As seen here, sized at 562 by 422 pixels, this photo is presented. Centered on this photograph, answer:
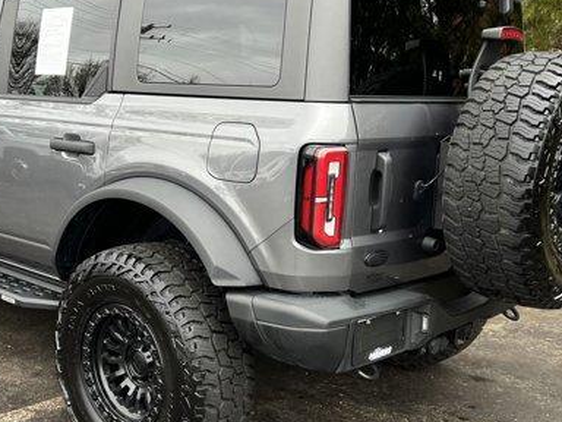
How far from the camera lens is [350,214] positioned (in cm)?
254

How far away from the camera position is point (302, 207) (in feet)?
8.18

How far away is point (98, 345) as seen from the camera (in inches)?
117

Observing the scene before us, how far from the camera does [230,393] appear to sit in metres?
2.61

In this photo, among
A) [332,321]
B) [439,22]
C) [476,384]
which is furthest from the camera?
[476,384]

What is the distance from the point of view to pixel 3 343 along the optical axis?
163 inches

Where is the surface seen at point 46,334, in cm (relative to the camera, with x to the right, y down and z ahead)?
(-139, 73, 434)

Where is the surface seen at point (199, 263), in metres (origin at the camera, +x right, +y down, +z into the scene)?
(-0.31, 0.20, 2.85)

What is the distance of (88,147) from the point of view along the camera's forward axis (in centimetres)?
303

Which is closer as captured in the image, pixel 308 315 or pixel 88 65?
pixel 308 315

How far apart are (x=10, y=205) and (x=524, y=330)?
3312mm

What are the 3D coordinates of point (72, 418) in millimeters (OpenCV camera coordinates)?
(-877, 872, 3082)

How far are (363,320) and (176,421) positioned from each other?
75 centimetres

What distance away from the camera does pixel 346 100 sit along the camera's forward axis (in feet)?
8.37

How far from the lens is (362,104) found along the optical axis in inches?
102

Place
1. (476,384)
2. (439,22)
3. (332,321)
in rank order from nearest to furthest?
(332,321)
(439,22)
(476,384)

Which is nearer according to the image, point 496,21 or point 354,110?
point 354,110

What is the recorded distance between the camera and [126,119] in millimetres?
2963

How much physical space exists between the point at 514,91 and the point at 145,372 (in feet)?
5.42

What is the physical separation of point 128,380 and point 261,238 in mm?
891

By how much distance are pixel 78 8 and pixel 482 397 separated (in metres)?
2.71

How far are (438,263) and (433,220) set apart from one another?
0.21 m

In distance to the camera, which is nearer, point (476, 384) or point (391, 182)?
point (391, 182)
